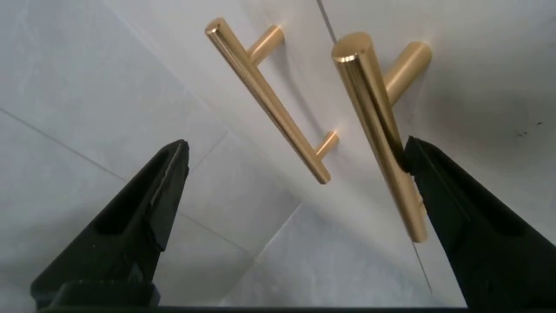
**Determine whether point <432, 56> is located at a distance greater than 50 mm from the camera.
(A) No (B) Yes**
(B)

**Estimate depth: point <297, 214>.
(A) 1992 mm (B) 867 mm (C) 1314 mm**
(B)

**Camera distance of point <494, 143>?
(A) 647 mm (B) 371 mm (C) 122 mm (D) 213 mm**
(C)

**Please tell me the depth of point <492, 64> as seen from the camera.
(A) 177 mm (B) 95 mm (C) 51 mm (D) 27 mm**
(B)

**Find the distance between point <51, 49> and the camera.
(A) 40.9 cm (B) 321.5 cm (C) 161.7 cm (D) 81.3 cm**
(A)

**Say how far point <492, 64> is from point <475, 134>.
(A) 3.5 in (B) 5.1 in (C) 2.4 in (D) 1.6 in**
(D)

